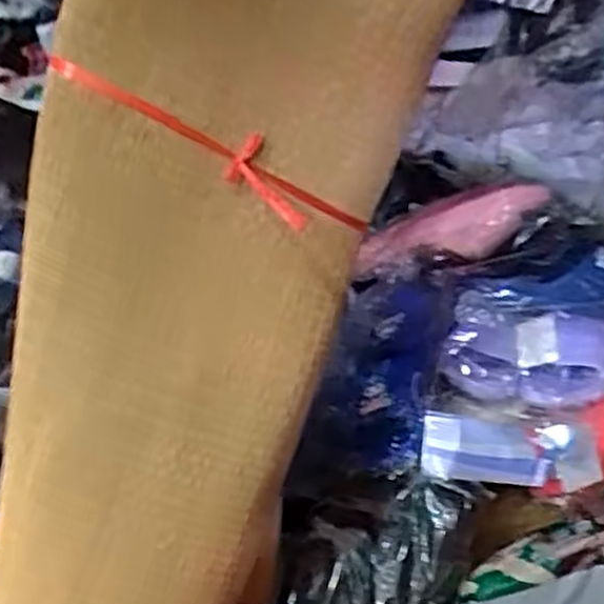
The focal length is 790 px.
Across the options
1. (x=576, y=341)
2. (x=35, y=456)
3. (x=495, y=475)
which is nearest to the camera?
(x=35, y=456)

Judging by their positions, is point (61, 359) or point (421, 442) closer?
point (61, 359)

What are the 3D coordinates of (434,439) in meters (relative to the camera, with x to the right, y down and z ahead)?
(0.132, 0.138, 0.780)

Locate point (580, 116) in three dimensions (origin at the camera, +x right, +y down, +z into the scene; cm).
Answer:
(43.8, -28.8, 126.1)

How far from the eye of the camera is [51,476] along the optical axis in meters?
0.647

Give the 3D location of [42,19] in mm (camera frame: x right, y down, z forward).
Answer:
(-251, -271, 875)

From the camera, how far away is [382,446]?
2.668ft

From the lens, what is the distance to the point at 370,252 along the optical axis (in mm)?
947

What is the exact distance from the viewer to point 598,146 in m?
1.185

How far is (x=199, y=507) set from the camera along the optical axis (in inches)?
25.87

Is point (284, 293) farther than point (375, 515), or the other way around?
point (375, 515)

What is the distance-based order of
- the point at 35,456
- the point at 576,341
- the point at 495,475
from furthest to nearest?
the point at 576,341, the point at 495,475, the point at 35,456

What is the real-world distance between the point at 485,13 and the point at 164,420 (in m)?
0.493

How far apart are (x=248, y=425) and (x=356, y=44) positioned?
324 mm

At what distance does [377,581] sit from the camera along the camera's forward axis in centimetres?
77.1

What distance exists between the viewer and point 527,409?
0.840 meters

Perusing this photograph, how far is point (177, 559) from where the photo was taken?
0.653 m

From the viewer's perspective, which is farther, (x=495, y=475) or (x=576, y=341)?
(x=576, y=341)

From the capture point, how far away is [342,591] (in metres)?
0.760

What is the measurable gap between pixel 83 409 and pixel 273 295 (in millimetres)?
177

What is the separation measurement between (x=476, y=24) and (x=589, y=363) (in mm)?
370

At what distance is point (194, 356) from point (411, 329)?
39.5 centimetres

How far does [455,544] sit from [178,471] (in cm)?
31.7
